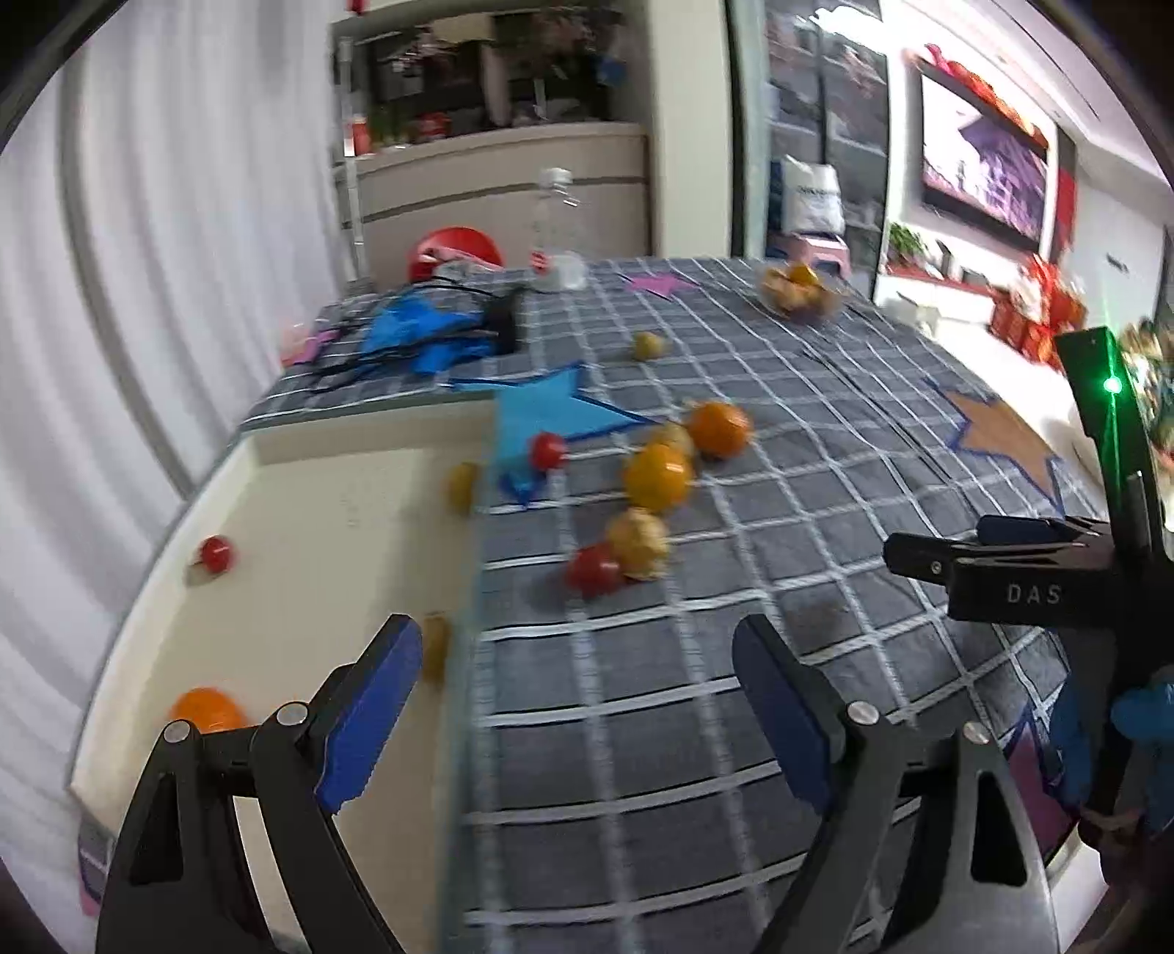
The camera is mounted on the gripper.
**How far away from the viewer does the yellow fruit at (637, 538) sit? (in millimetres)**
It's about 192 millimetres away.

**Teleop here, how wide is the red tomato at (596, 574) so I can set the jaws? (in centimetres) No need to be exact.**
I'd say 2 centimetres.

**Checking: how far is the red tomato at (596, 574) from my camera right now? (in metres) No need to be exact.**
That's 0.19 metres.

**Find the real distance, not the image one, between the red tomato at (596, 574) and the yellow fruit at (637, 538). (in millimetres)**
The distance is about 24 millimetres.

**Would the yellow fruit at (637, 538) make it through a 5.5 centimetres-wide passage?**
Yes.

